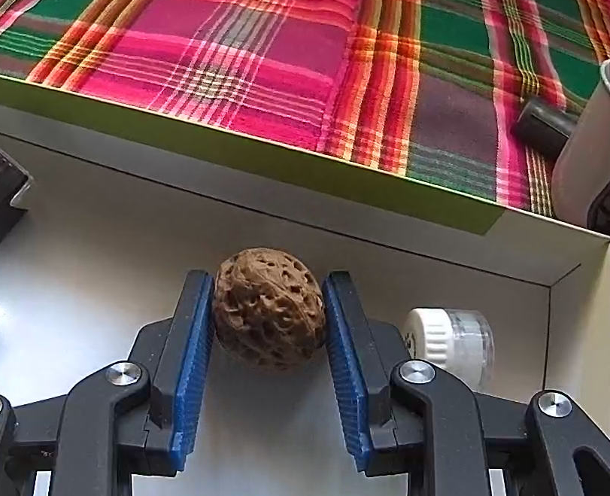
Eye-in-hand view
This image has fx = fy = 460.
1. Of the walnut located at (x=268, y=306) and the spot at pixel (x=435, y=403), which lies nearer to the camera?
spot at pixel (x=435, y=403)
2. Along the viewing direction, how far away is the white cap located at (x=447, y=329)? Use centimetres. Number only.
10.7
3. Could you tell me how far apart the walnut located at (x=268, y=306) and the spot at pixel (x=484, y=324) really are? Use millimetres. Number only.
54
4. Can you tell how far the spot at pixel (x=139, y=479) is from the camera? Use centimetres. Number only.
10.7
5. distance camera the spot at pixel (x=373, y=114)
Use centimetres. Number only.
16.9
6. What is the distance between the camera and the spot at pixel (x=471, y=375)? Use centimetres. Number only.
10.2
